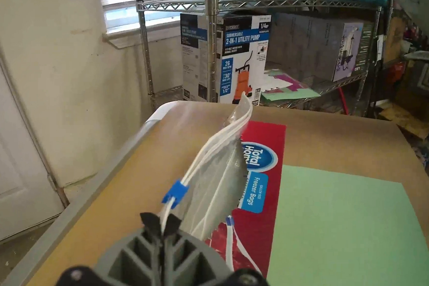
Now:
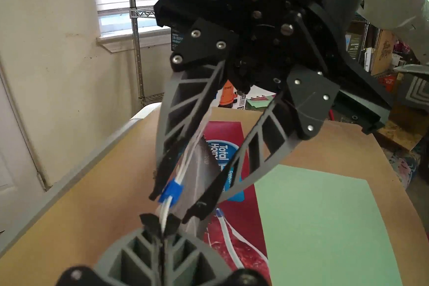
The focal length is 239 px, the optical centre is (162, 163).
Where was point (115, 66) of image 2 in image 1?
[123, 62]
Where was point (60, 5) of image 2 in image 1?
[64, 2]
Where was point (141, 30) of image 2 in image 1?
[148, 24]
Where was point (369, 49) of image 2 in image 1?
[381, 36]
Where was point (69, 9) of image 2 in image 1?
[74, 5]
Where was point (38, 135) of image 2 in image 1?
[48, 136]
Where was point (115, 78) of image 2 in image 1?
[123, 74]
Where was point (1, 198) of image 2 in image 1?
[13, 201]
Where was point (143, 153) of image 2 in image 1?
[165, 158]
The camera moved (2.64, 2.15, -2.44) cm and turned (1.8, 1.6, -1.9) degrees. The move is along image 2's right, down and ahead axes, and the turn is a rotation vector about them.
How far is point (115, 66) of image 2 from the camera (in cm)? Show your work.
Match in image 1: (123, 62)
Lens distortion: small
With the camera's turn undone = (123, 62) rotated by (-1.8, -1.6, 1.9) degrees = (120, 69)
Parallax in x = 120 - 115 = 5 px, too small to triangulate
Depth by eye: about 106.3 cm
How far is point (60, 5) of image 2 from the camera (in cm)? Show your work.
Match in image 1: (64, 2)
Lens distortion: too large to triangulate
Depth by eye: about 83.5 cm
